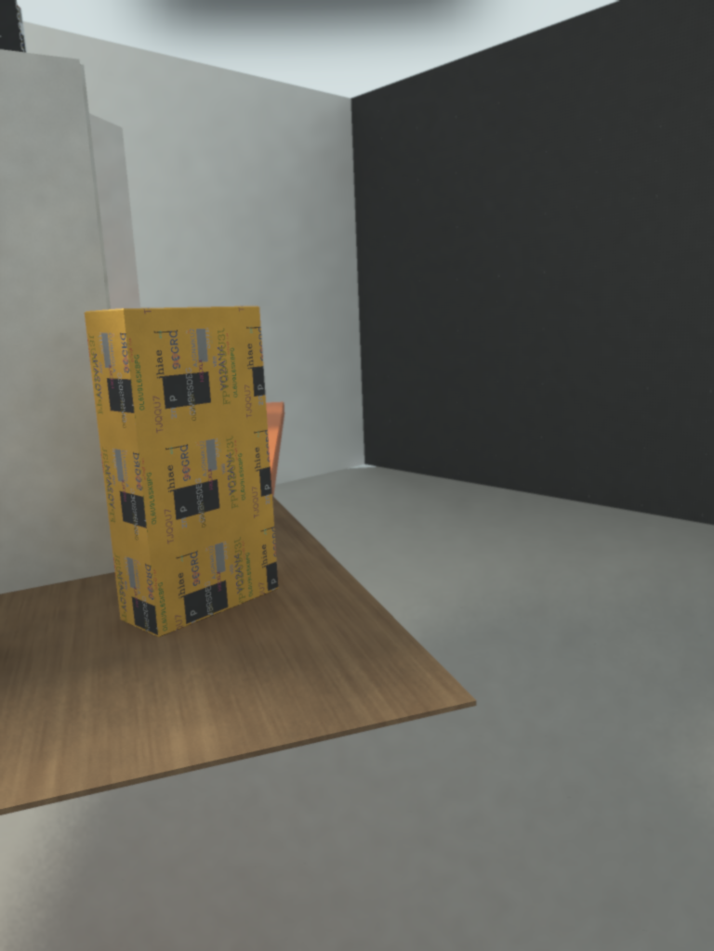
### Grasp planning: width of the box at 184,460, in millimeters? Digits only.
97

### Longest visible extent of the box at 184,460, in millimeters? Digits only.
176

